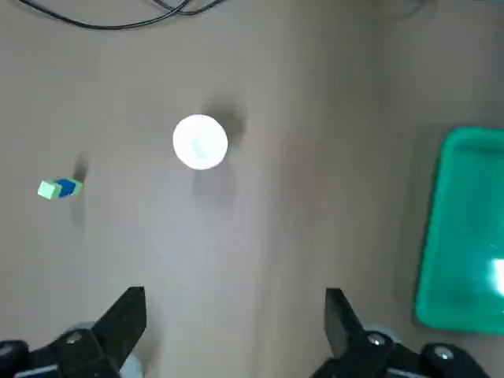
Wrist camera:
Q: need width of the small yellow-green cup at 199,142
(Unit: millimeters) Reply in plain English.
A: To grasp the small yellow-green cup at 199,142, the gripper must open about 77 mm.
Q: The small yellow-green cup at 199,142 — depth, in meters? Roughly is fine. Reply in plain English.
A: The small yellow-green cup at 199,142 is at a depth of 0.42 m.
